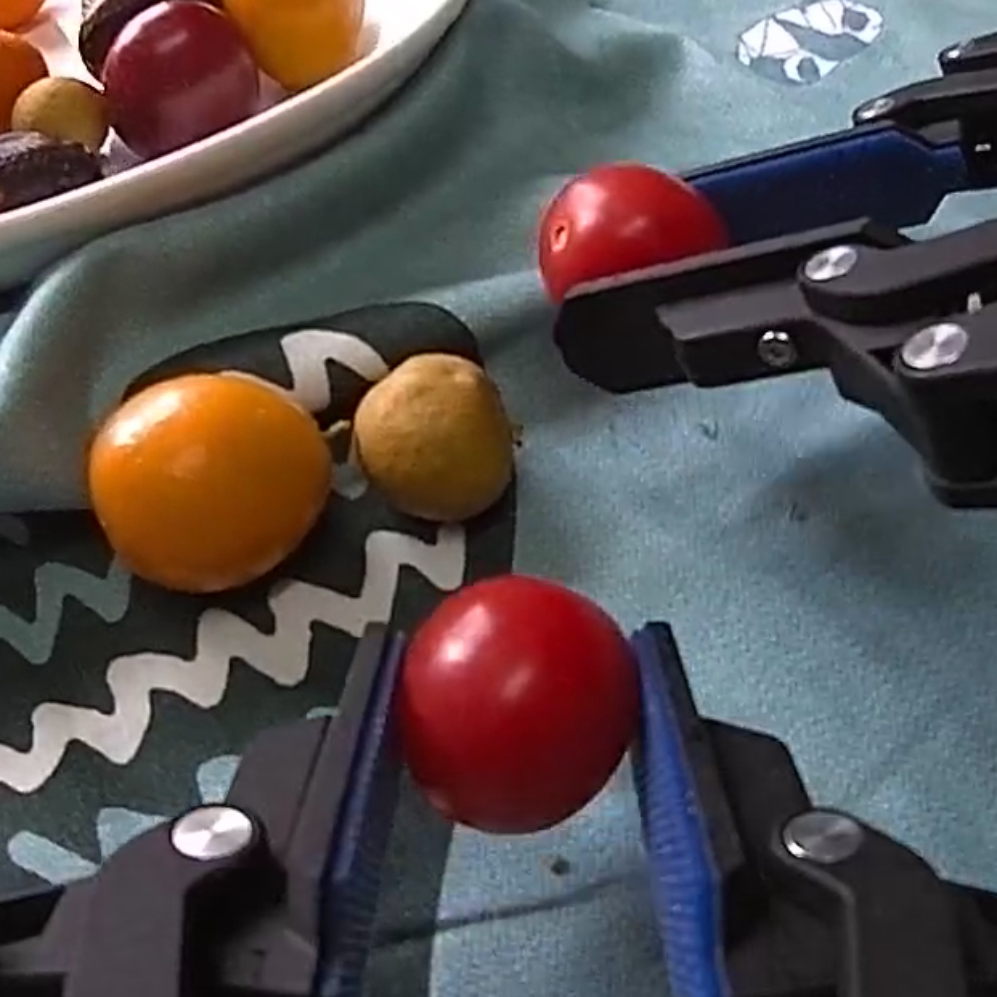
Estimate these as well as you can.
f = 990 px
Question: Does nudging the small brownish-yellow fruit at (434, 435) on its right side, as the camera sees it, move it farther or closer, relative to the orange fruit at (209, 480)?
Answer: Closer

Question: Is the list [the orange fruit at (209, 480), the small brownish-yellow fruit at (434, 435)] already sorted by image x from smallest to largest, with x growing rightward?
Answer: Yes

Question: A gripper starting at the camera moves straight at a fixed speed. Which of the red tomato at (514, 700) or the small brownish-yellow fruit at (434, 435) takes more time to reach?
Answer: The small brownish-yellow fruit

